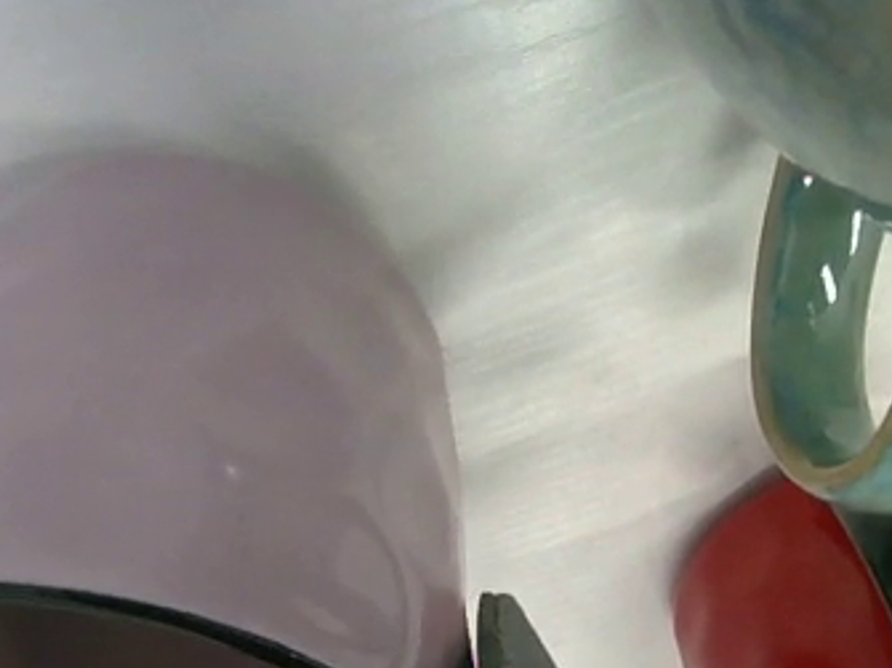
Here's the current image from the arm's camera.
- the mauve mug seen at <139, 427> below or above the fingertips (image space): above
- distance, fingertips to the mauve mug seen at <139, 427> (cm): 5.8
